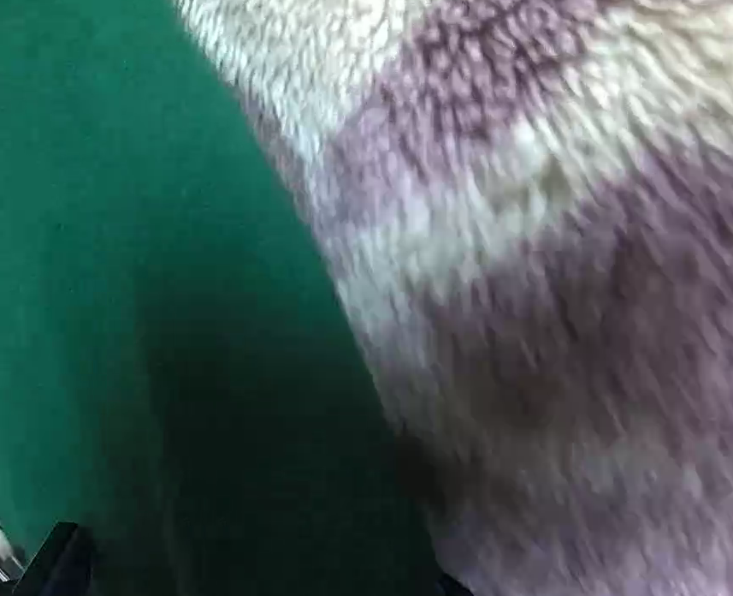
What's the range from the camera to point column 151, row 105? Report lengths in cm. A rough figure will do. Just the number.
9
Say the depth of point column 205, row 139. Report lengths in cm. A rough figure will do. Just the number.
9
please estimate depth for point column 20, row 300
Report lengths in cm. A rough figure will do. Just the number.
10
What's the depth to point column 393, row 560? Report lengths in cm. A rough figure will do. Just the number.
9
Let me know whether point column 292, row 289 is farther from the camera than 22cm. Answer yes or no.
no
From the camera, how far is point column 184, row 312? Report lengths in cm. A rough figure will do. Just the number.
9
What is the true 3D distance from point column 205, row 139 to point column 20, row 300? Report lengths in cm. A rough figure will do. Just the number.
6
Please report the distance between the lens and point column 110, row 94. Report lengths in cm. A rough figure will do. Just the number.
9
